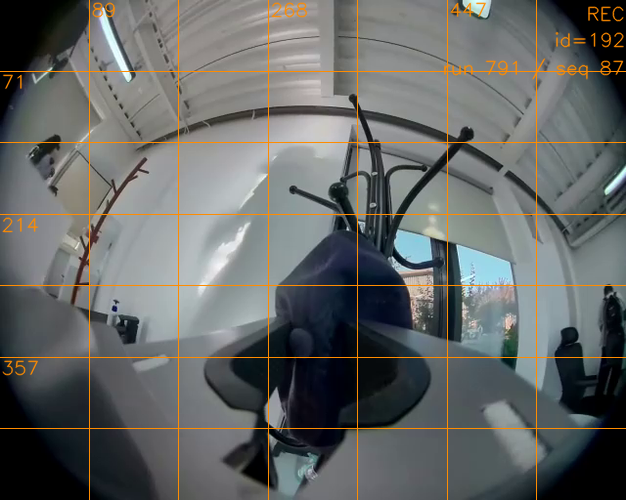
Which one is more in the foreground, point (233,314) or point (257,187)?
Point (233,314).
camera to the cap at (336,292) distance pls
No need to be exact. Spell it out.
Ten centimetres.
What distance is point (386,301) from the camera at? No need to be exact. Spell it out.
Eleven centimetres.
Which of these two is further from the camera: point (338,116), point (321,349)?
Point (338,116).
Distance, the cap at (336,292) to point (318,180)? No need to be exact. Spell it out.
Sixty-five centimetres.
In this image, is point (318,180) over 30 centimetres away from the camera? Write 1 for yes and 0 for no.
1
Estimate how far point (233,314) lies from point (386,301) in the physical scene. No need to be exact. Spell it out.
Forty-seven centimetres.
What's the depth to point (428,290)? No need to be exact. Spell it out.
Sixty-eight centimetres.
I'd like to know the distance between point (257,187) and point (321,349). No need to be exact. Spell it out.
Seventy-one centimetres.
